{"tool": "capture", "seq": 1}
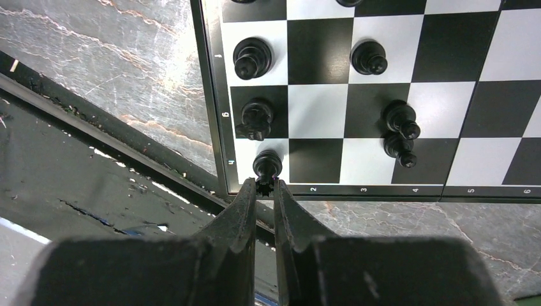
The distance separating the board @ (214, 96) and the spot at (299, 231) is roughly 10.1 cm.
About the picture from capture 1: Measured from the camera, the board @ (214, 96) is 15.4 cm away.
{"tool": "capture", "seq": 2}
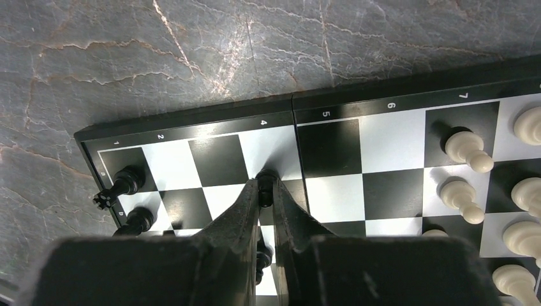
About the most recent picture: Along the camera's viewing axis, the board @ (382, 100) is 13.5 cm out.
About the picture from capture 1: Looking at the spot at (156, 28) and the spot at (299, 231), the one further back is the spot at (156, 28).
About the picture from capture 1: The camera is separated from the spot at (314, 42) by 13.6 cm.
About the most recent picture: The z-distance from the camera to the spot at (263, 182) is 15.3 cm.
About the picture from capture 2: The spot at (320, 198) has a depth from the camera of 16.2 cm.
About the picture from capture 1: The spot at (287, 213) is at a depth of 9.6 cm.
